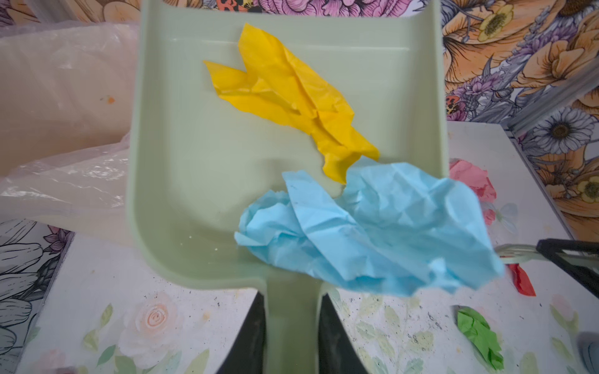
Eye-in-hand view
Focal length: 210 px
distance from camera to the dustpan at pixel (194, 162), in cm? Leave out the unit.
10.3

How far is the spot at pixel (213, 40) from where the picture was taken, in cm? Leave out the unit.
11.1

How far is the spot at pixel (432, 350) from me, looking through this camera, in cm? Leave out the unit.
37.8

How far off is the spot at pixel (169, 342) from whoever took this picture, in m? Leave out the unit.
0.343

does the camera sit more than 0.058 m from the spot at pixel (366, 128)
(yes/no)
Yes

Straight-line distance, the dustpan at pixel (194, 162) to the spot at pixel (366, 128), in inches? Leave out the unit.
3.5

